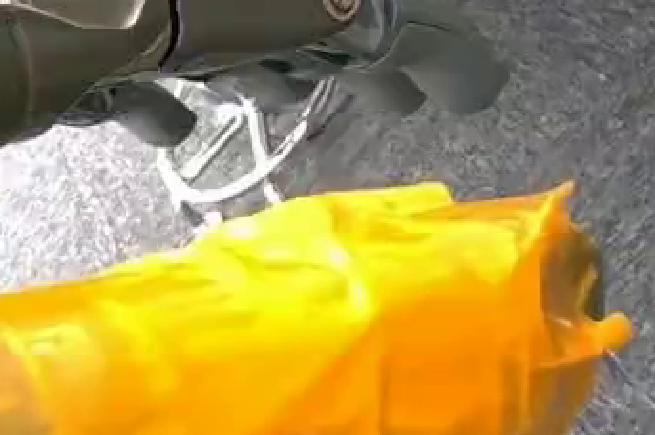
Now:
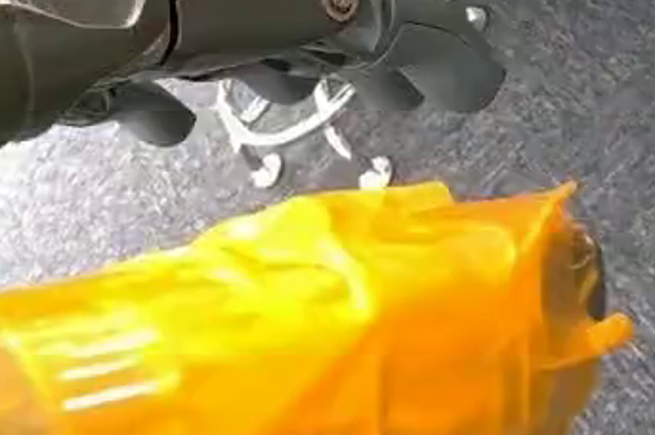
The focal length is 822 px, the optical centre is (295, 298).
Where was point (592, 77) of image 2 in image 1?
[525, 135]
